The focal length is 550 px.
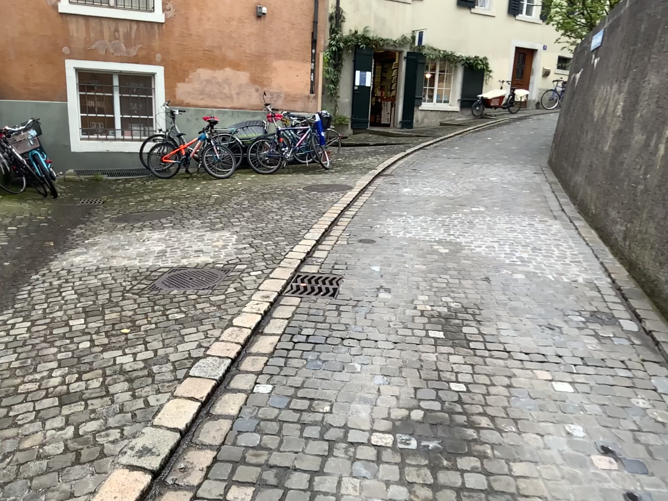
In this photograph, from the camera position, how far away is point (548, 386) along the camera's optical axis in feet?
9.06

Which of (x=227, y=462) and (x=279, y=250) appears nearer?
(x=227, y=462)

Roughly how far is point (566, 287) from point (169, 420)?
309 centimetres

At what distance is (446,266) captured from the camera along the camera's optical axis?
453 cm

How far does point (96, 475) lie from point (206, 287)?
2.01 meters

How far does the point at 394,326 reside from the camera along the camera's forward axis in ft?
11.1

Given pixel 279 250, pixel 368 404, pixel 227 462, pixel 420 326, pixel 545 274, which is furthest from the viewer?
pixel 279 250

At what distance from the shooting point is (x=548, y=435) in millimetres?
2361

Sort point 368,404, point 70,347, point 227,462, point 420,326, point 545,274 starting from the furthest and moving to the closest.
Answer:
1. point 545,274
2. point 420,326
3. point 70,347
4. point 368,404
5. point 227,462

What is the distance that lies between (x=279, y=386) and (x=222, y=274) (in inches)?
66.1

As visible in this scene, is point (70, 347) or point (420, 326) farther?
point (420, 326)

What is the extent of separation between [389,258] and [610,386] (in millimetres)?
2197

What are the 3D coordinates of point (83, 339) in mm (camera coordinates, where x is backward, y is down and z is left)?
(-3129, 500, 1385)

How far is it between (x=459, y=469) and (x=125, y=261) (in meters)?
3.40

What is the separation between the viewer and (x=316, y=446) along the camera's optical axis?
225cm

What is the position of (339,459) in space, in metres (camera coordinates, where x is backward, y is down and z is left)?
(-2.18, 0.82, -0.04)

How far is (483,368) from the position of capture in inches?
115

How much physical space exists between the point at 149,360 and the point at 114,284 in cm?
139

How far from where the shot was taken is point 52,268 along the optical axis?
4.52 m

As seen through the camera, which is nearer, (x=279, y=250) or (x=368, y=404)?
(x=368, y=404)

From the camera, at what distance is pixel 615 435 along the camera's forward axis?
2.38 meters

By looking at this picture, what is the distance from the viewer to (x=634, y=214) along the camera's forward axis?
14.9 ft

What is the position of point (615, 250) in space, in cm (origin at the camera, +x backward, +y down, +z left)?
(-488, 0, -253)
